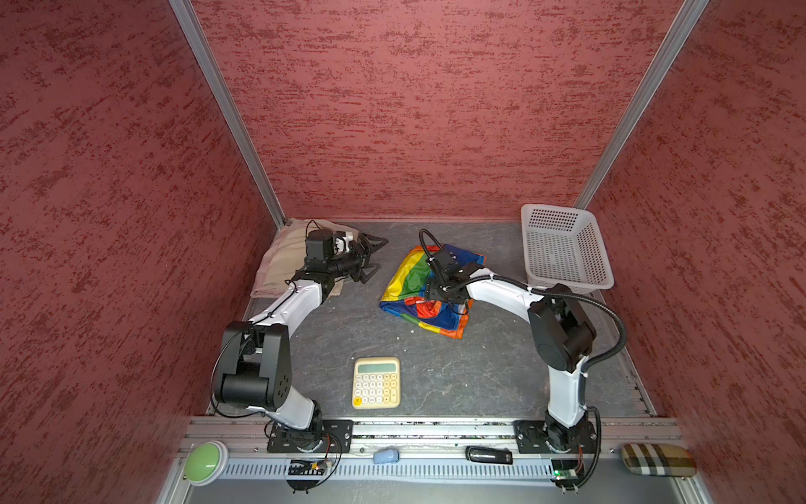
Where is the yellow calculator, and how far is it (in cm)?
(376, 381), 82.2 cm
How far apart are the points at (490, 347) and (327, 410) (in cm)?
48.9
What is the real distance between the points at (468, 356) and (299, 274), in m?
0.53
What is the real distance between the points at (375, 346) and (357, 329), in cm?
7.9
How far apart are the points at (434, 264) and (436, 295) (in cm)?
14.0
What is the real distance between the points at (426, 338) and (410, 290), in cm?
16.2
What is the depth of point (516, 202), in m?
1.21
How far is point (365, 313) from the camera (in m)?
0.98
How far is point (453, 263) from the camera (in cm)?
77.4
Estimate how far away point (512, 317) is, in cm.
97.6
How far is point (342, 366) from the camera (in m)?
0.87
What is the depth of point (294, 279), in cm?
65.8
